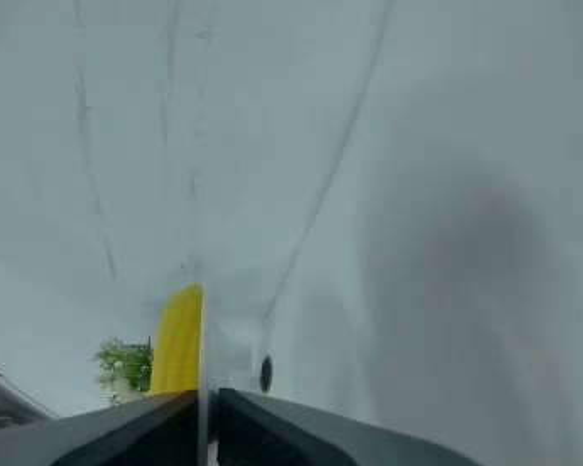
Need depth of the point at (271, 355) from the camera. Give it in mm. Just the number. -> 422
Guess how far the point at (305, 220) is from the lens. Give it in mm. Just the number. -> 359
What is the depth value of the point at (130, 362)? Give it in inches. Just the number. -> 13.5
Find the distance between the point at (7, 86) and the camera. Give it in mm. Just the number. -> 172
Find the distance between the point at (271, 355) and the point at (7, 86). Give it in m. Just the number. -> 0.572
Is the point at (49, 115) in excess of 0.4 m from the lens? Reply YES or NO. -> NO
